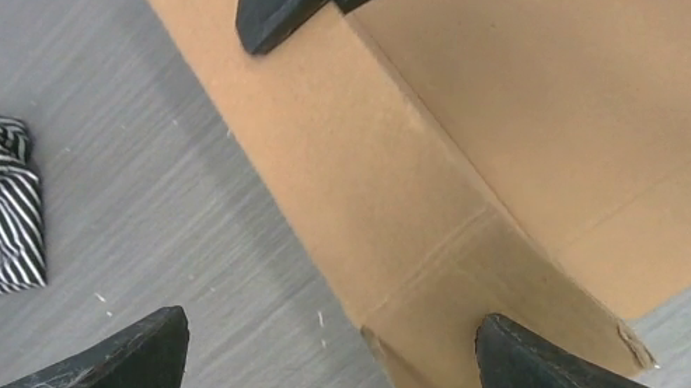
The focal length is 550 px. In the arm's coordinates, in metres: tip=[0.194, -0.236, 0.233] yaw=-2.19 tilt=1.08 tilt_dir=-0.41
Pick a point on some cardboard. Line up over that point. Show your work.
Cardboard: pixel (531, 137)
Going straight down, the gripper lands at: (343, 317)
Error right in the image ≈ 0.053 m
Error up in the image ≈ 0.122 m
Image right, in the arm's axes = (cos(yaw), sin(yaw)) = (cos(-2.19), sin(-2.19)) = (-0.580, -0.814)
Image up, in the arm's axes = (-sin(yaw), cos(yaw)) = (0.814, -0.580)
Move = error right * image right + error up * image up = 0.053 * (-0.580, -0.814) + 0.122 * (0.814, -0.580) = (0.069, -0.114) m
New position = tip + move = (0.194, -0.236) + (0.069, -0.114) = (0.263, -0.350) m
Length of the move = sqrt(0.069^2 + (-0.114)^2) = 0.133 m
Already lined up (within 0.02 m)? 0.133 >= 0.02, so no
